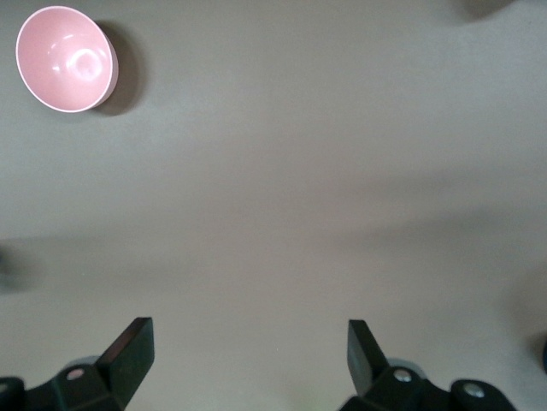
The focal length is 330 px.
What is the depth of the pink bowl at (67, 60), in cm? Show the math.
Real size ≈ 13.1 cm
Edges: (27, 85), (103, 34)
Size in the image = √((103 − 27)² + (85 − 34)²) = 92 px
Depth = focal length × real size ÷ size in the image = 330 × 13.1 ÷ 92 = 47.0 cm
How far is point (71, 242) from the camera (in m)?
0.57
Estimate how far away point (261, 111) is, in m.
0.50
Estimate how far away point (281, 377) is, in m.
0.61
